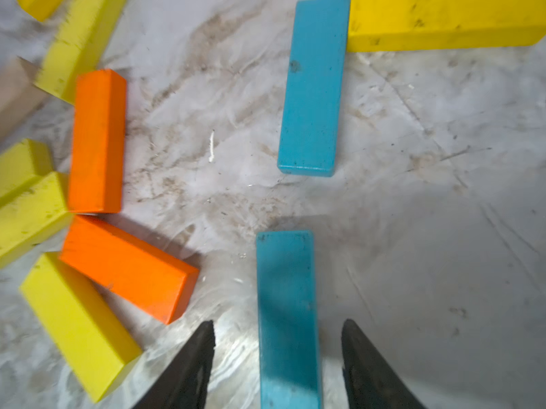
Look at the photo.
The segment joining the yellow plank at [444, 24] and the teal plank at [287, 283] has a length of 14 cm.
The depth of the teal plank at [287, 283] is 11 cm.
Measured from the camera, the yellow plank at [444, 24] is 11 cm away.
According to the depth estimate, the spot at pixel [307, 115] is 12 cm from the camera.
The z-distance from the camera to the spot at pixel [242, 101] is 14 cm.
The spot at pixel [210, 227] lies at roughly 14 cm from the camera.
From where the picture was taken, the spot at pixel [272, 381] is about 11 cm away.
